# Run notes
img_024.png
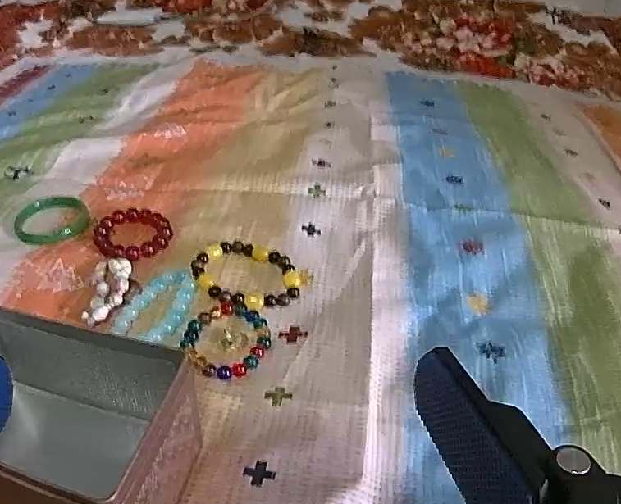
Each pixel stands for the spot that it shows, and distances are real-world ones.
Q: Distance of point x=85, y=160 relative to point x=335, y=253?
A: approximately 31.1 cm
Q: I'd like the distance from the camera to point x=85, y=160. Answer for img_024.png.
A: approximately 52.0 cm
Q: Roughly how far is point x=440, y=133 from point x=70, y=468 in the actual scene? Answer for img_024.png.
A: approximately 53.8 cm
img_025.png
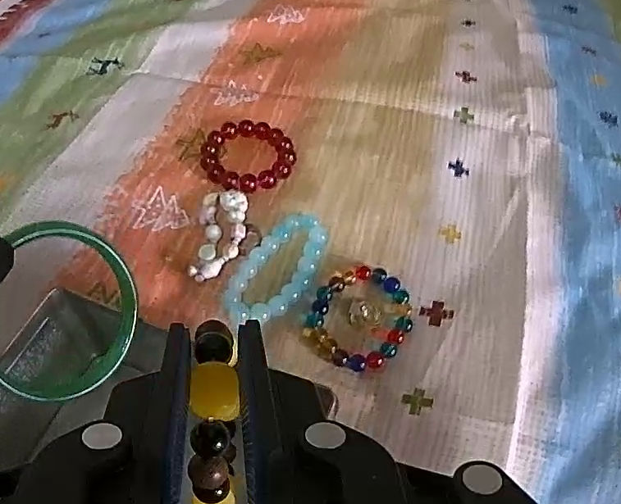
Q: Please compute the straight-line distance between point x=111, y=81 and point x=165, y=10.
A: approximately 14.1 cm
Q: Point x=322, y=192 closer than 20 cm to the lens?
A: no
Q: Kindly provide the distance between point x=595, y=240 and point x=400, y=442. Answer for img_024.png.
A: approximately 30.9 cm
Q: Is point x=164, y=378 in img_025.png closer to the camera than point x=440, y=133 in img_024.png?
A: yes
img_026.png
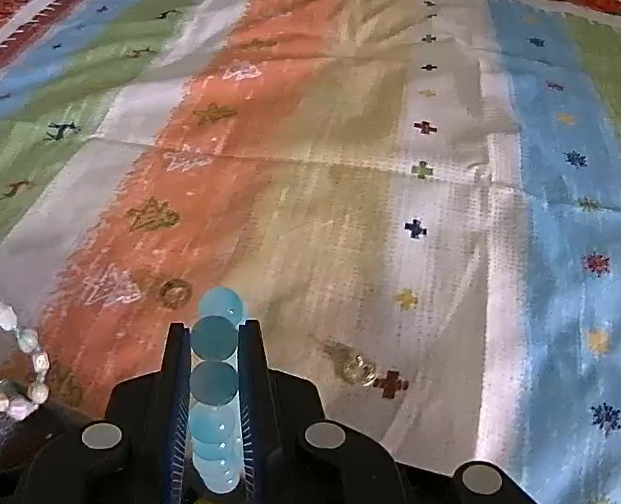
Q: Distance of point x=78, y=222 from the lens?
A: approximately 35.7 cm
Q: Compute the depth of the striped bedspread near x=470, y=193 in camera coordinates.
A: approximately 36.7 cm
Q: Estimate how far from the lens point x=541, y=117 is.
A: approximately 42.7 cm
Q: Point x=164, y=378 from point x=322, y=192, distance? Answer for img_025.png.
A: approximately 25.5 cm
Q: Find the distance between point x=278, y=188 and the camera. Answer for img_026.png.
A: approximately 37.9 cm
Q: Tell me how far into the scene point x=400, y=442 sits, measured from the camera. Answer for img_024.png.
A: approximately 27.1 cm
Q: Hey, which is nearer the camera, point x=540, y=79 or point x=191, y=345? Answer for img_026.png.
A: point x=191, y=345
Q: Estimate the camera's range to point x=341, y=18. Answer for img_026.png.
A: approximately 56.0 cm
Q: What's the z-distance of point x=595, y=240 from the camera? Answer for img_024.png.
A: approximately 44.1 cm
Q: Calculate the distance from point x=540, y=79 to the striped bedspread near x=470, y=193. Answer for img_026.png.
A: approximately 21.1 cm
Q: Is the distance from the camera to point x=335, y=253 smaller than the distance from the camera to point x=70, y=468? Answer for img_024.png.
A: no
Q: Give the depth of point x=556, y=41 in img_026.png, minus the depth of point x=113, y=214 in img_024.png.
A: 10.4 cm
